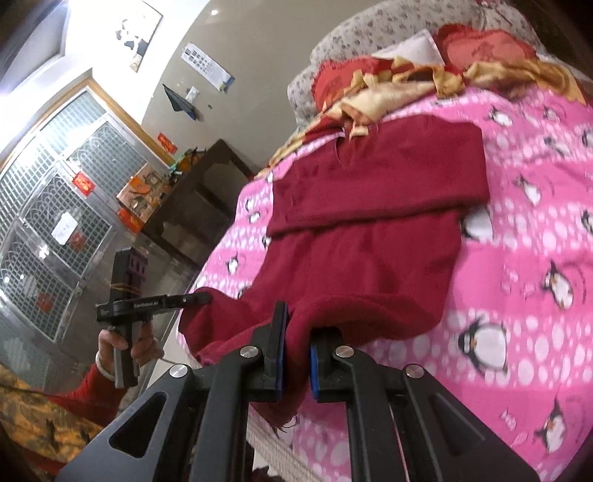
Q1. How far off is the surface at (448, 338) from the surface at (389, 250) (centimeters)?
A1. 12.7

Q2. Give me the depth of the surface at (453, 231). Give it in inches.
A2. 7.9

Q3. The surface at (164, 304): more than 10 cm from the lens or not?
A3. Yes

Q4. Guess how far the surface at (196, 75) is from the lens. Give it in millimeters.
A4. 1281

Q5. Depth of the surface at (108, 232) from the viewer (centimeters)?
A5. 175.5

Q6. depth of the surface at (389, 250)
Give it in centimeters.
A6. 25.5

